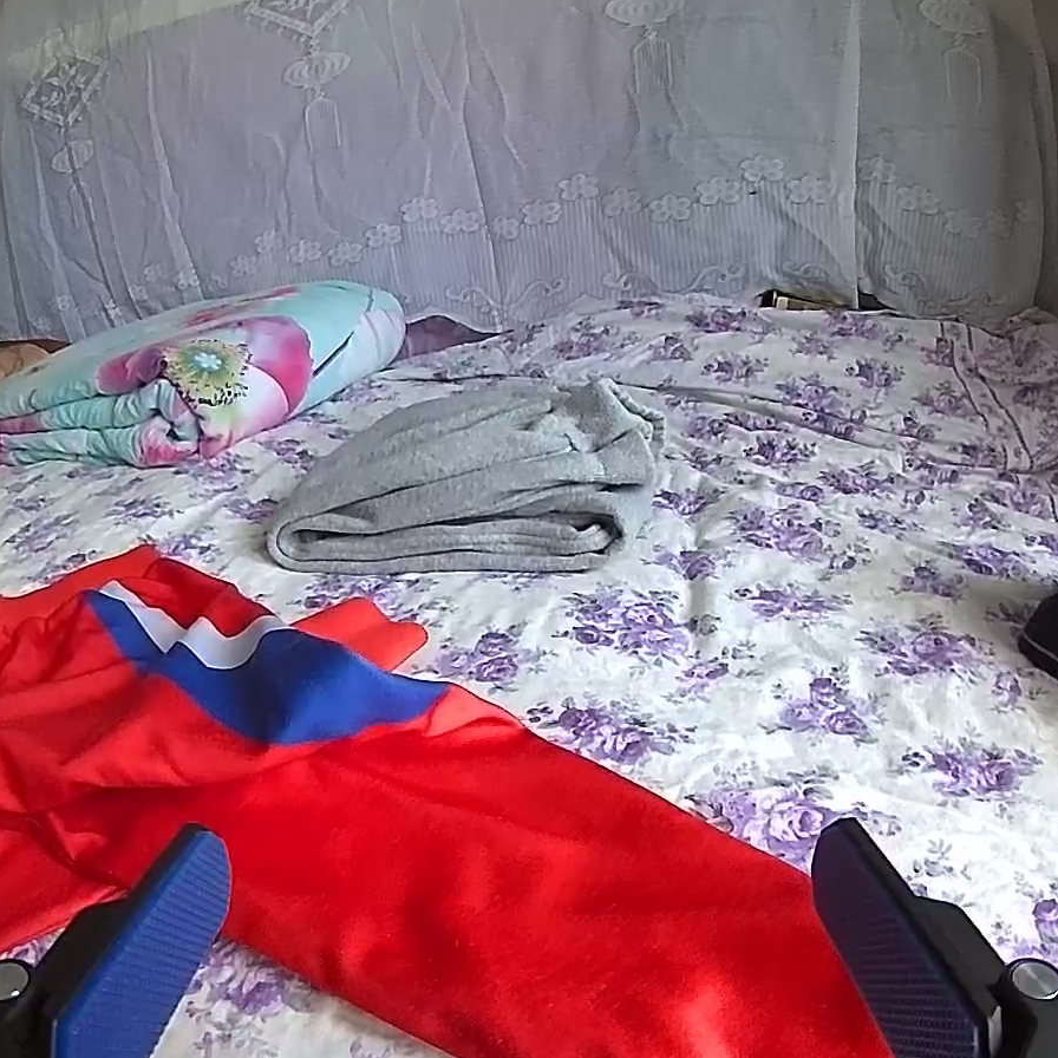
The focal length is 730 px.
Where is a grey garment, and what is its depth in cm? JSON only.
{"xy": [515, 477], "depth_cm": 42.2}
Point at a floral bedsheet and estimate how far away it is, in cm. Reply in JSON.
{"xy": [803, 642], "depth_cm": 36.1}
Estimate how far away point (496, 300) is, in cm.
90.1
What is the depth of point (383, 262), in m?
0.901
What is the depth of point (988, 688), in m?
0.311
